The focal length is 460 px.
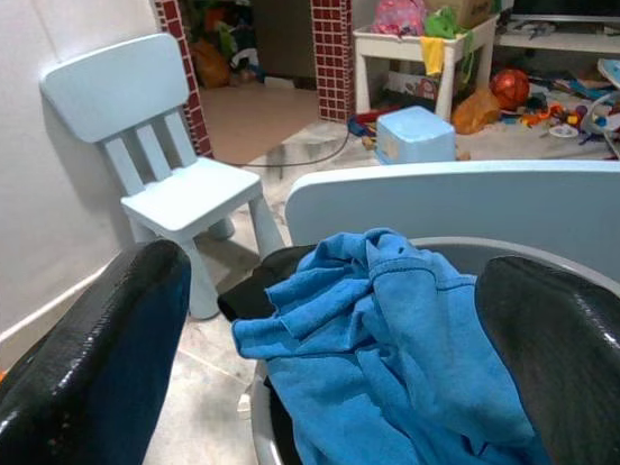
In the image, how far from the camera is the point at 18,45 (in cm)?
102.4

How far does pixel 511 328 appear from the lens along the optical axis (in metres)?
0.090

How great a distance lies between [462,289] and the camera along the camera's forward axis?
283mm

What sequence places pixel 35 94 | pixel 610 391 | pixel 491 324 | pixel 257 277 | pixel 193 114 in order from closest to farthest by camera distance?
pixel 610 391 < pixel 491 324 < pixel 257 277 < pixel 35 94 < pixel 193 114

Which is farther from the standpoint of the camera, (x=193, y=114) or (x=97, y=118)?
(x=193, y=114)

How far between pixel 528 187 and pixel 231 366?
33.59 inches

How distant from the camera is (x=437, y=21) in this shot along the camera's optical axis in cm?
181.9

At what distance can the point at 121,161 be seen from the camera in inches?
48.20

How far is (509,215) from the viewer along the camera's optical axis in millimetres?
478

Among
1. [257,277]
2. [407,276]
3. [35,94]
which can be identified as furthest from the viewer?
[35,94]

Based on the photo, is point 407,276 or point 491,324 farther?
point 407,276

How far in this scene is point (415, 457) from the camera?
0.245 meters

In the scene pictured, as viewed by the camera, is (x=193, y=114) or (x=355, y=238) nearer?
(x=355, y=238)

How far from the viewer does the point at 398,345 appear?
10.32 inches

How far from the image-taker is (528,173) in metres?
0.458

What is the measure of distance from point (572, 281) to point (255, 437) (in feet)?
0.933

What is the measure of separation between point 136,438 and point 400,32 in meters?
2.058

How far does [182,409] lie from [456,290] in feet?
2.996

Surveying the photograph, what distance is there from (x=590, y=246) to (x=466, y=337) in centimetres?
31.4

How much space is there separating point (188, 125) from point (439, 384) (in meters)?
1.329

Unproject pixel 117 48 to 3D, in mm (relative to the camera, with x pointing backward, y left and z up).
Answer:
(-1153, 482, 460)

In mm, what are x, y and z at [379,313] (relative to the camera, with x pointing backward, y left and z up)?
(-285, -43, -51)

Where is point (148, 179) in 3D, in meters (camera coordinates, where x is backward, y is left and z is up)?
(-1.320, 0.463, 0.153)
